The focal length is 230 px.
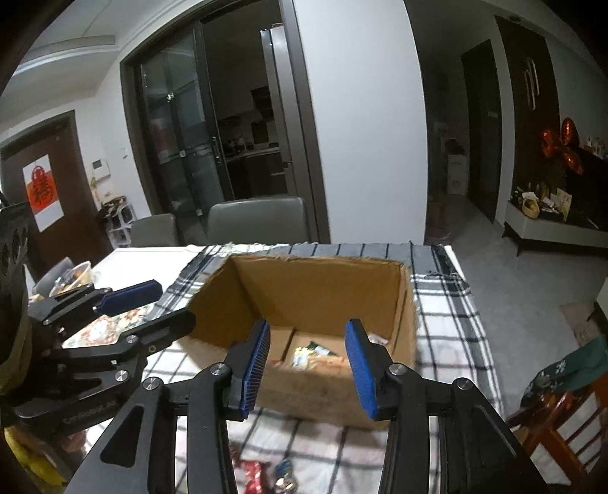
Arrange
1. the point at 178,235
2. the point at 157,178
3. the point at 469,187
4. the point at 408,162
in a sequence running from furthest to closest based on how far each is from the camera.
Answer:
the point at 469,187 → the point at 157,178 → the point at 408,162 → the point at 178,235

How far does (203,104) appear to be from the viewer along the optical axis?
47.34 inches

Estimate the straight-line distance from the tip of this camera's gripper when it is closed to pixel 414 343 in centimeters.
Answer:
9.0

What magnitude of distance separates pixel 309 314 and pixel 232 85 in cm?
389.5

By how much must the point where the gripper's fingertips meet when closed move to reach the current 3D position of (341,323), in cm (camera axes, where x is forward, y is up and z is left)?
(19.8, -5.2, -4.7)

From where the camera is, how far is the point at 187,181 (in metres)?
1.610

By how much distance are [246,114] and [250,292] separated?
12.489ft

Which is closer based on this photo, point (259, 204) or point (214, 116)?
point (259, 204)

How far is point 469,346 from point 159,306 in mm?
650

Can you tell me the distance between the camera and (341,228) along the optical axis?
1.430 m

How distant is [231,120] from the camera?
3.214 metres

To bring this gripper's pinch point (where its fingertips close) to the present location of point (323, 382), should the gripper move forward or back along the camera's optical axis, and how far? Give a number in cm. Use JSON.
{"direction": "forward", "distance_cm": 2.7}

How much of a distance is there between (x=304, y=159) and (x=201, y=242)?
120.1 centimetres

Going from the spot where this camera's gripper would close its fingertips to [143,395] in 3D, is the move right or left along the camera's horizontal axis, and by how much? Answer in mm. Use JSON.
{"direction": "left", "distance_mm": 57}

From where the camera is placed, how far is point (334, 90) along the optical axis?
3.165ft

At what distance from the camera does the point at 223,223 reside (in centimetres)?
73.9

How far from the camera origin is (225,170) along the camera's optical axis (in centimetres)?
148.5

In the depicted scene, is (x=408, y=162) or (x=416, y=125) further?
(x=408, y=162)

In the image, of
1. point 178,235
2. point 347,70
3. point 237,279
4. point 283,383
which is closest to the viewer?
point 283,383

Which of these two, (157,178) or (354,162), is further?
(157,178)

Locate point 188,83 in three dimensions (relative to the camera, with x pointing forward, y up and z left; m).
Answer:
(1.133, 1.263, 0.838)

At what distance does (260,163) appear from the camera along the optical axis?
10.713ft

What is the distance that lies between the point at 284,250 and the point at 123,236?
200.6cm

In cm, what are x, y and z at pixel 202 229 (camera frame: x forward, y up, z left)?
(185.4, 27.8, 89.9)

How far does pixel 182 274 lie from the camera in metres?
0.597

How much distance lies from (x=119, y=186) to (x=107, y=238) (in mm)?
527

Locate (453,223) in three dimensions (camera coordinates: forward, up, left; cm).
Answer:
(209.5, 40.1, -153.8)
